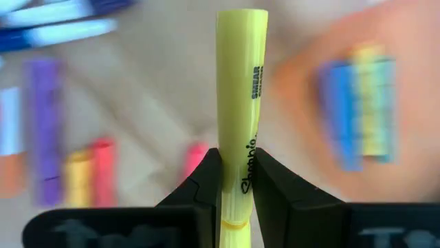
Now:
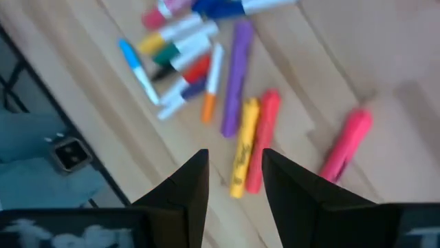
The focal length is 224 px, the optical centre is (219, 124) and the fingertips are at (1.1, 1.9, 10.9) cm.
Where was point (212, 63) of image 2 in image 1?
[3, 114]
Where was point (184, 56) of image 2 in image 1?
out of view
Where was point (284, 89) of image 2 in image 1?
[116, 134]
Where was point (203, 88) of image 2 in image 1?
out of view
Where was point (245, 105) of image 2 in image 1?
[69, 161]
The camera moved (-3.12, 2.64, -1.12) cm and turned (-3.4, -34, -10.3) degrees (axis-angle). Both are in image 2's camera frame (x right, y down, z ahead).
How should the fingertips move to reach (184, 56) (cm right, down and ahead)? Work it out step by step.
In image 1: out of view, so can't triangulate
Estimated depth ≈ 25.0 cm
Right of the camera = (x − centre x) × depth / focal length = (184 − 219) × 25.0 / 224 = -3.9 cm
Down from the camera = (y − centre y) × depth / focal length = (56 − 124) × 25.0 / 224 = -7.6 cm
From the fingertips = (right, down, depth) − fingertips = (-3.9, -7.6, 25.0) − (1.1, 1.9, 10.9) = (-5.0, -9.5, 14.1) cm
Is that point where the fingertips would close? no
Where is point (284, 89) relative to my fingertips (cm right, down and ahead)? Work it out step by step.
In image 1: (116, 134)
Lens distortion: small
With the camera's turn undone = (116, 134) rotated by (3.4, 34, 10.3) degrees = (256, 115)
Disparity in x = 256 − 284 = -28 px
Pixels from centre = 256 − 219 = 37 px
Depth = (focal length × move right − pixels from centre × move ahead) / disparity = (224 × (-3.12) − 37 × (-1.12)) / (-28) = (-698.88 − (-41.44)) / (-28) = -657.44 / (-28) = 23.5 cm
Right of the camera = (x − centre x) × depth / focal length = (284 − 219) × 23.5 / 224 = 6.8 cm
Down from the camera = (y − centre y) × depth / focal length = (89 − 124) × 23.5 / 224 = -3.7 cm
From the fingertips = (right, down, depth) − fingertips = (6.8, -3.7, 23.5) − (1.1, 1.9, 10.9) = (5.7, -5.6, 12.6) cm
Is that point where the fingertips would close? no
